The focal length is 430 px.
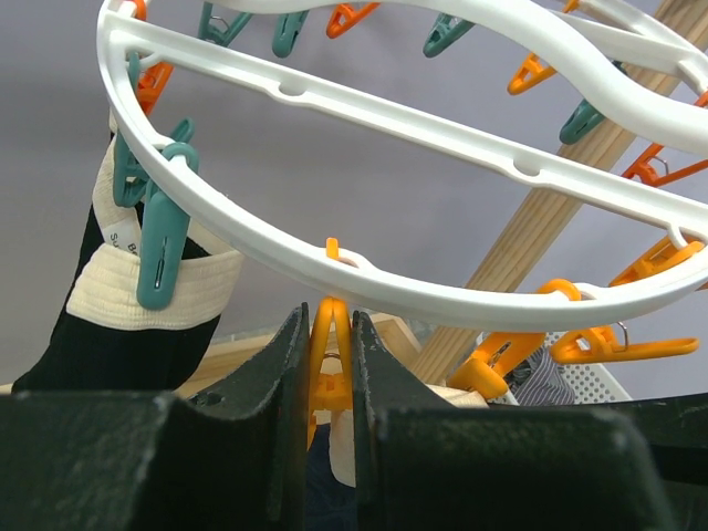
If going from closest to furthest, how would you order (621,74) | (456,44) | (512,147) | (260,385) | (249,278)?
1. (260,385)
2. (512,147)
3. (621,74)
4. (456,44)
5. (249,278)

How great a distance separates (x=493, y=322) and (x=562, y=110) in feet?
2.221

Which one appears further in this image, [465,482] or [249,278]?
[249,278]

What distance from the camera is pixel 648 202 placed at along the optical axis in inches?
6.85

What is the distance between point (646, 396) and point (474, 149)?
0.707m

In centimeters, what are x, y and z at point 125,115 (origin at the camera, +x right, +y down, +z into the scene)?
(-8.1, -5.4, 15.3)

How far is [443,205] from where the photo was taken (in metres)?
0.685

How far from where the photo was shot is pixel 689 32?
327 mm

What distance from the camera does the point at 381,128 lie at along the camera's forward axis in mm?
183

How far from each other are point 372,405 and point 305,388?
0.131ft

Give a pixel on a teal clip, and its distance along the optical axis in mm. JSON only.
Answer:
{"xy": [160, 249], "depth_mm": 171}

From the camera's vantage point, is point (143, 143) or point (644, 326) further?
point (644, 326)

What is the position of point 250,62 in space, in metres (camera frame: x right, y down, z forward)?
(-0.044, -0.089, 0.186)

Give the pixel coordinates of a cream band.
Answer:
(123, 321)

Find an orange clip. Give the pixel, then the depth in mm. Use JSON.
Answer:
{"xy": [331, 391], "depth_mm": 135}

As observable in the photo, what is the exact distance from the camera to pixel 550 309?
0.133 meters

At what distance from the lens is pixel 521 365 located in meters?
0.659

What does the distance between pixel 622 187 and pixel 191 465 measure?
7.45 inches

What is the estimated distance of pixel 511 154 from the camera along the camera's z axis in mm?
180

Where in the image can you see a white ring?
[443, 123]

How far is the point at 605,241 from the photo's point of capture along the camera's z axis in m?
0.714
